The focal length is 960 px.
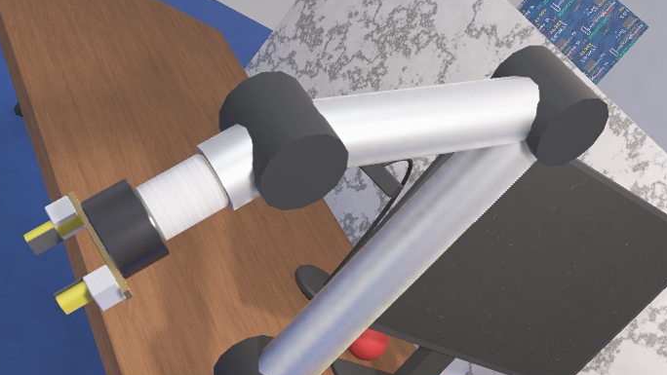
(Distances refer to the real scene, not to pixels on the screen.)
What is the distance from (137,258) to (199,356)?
20.41 inches

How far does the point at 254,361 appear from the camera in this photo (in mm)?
1079

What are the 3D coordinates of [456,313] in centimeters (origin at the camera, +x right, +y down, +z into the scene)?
(18.3, 18.6, 142.0)

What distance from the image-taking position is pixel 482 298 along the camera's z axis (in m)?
1.420

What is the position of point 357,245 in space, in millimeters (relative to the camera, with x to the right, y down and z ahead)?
(41, 100, 1649)

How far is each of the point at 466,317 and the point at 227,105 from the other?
0.695m

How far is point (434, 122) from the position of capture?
0.896 meters

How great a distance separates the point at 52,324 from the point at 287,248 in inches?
41.34

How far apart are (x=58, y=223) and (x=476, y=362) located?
86.4 centimetres

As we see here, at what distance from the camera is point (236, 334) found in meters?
1.405

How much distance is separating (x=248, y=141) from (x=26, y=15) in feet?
3.745

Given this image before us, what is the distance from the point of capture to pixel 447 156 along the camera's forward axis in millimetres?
1213

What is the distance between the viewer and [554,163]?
0.980 meters

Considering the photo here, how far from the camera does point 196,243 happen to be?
60.74 inches

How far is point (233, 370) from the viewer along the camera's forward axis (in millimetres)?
1081

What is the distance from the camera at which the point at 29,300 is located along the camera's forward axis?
100.48 inches

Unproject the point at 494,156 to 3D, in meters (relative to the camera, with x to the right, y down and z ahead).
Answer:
(0.163, -0.032, 0.974)
